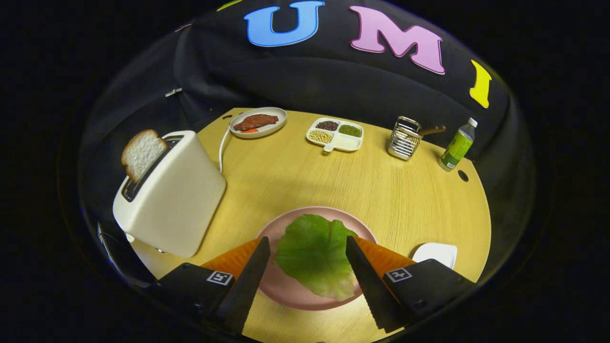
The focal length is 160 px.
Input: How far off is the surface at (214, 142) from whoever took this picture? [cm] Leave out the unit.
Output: 46.2
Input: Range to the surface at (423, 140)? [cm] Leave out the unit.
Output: 53.4
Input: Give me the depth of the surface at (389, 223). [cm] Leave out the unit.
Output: 26.4
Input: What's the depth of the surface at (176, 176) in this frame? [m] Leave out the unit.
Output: 0.161
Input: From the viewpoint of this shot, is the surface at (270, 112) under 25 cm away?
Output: No.
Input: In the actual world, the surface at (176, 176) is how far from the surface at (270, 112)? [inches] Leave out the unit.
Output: 19.2
